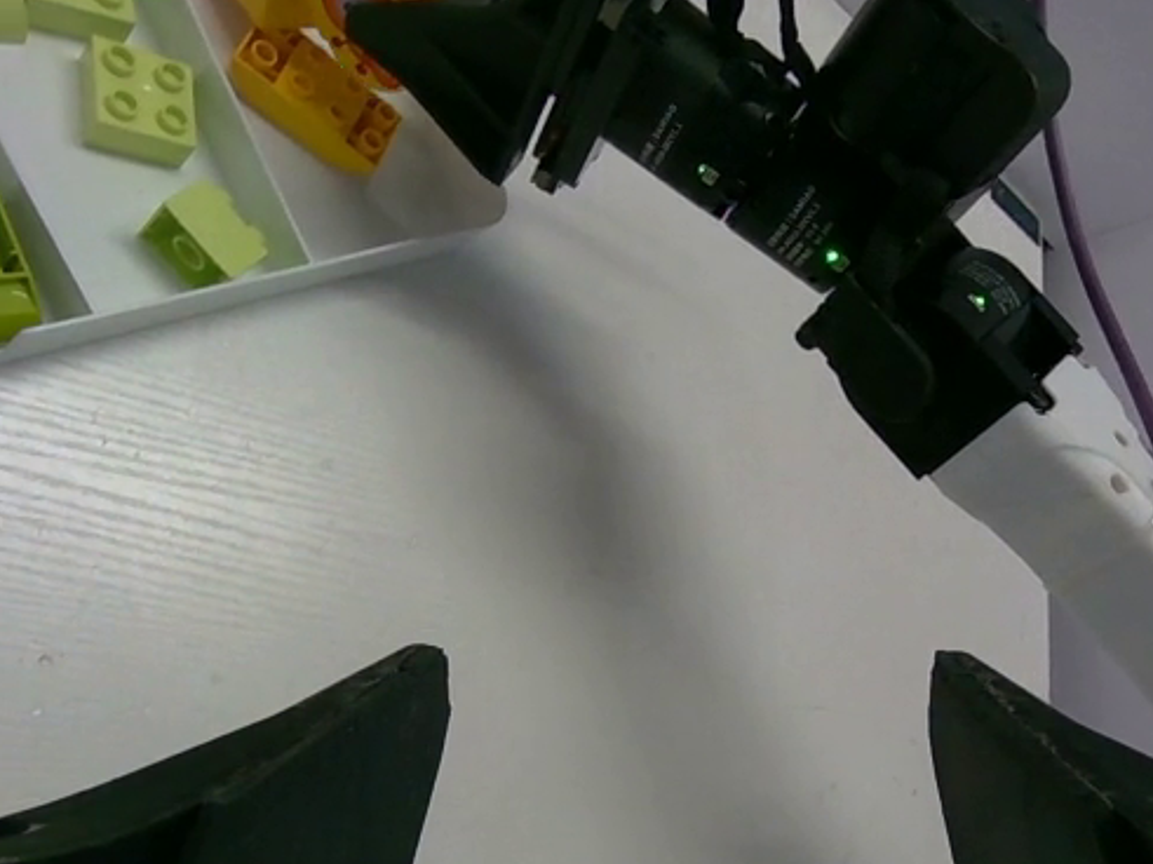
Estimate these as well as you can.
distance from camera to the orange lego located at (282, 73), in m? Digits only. 0.36
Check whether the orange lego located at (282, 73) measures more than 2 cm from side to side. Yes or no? Yes
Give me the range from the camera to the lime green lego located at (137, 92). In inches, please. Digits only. 13
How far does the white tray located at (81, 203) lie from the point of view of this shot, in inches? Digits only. 13
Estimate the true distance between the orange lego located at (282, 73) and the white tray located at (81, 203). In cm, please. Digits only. 9
